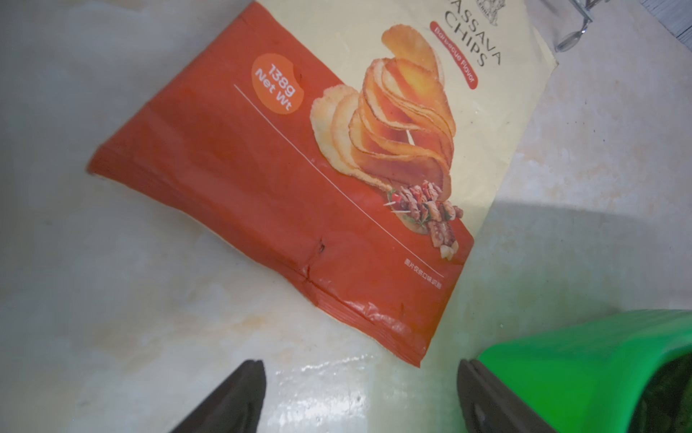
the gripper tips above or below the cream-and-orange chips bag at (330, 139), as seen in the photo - below
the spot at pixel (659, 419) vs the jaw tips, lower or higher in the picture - lower
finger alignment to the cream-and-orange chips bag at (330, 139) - left 1 cm / up 7 cm
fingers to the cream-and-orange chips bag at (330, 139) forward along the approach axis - 7 cm
